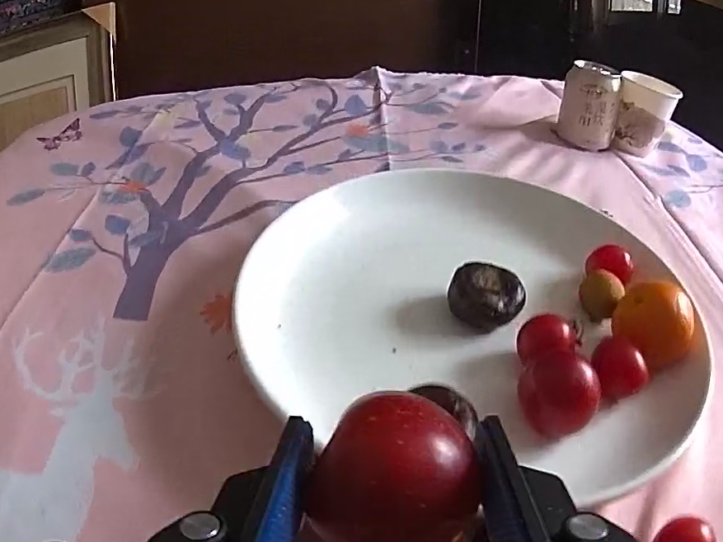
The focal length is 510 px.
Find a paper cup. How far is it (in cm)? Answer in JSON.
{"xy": [648, 100], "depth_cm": 46.4}
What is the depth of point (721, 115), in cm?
127.0
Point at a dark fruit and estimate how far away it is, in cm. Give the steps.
Location: (488, 297)
Edge pixels: (451, 279), (519, 313)
Span in the image = sqrt((519 - 451)**2 + (313 - 279)**2) = 76 px
Actual span ~ 4.1 cm
Depth = focal length * actual span / span in the image = 510 * 4.1 / 76 = 27.5 cm
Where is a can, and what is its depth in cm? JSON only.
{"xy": [589, 107], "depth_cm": 47.9}
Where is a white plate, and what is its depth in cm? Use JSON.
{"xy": [341, 312], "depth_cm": 27.7}
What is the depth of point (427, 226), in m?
0.338
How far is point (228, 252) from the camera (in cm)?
32.5
